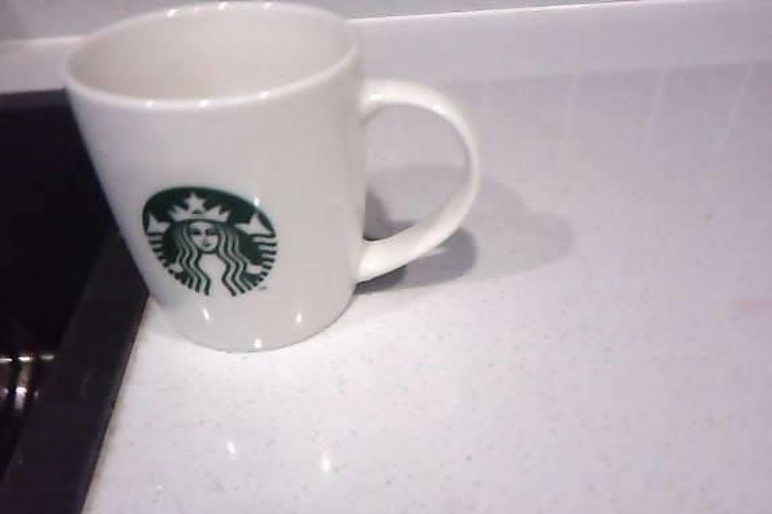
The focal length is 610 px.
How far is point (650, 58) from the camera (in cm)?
39.6
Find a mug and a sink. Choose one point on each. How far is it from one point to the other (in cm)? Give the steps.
Mug: at (232, 174), depth ≈ 16.1 cm
Sink: at (42, 443), depth ≈ 17.8 cm
Difference across the image ≈ 9.5 cm
Depth difference = 17.8 − 16.1 = 1.7 cm
Total distance = √(difference across the image² + depth difference²) = √(9.5² + 1.7²) = 9.7 cm
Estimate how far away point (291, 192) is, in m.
0.171
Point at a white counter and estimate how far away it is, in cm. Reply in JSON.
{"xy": [519, 443], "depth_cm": 17.8}
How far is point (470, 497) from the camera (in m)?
0.166
